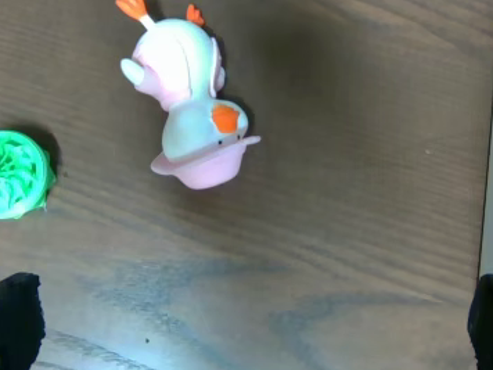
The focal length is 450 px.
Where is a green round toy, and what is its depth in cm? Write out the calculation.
Position in the image: (4, 178)
Opposite edges: (4, 130), (4, 218)
Size in the image = 218 - 130 = 88 px
True size ≈ 5.1 cm
Depth = focal length × true size / size in the image = 450 × 5.1 / 88 = 26.1 cm
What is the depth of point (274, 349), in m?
0.277
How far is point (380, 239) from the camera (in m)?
0.299
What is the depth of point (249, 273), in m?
0.286
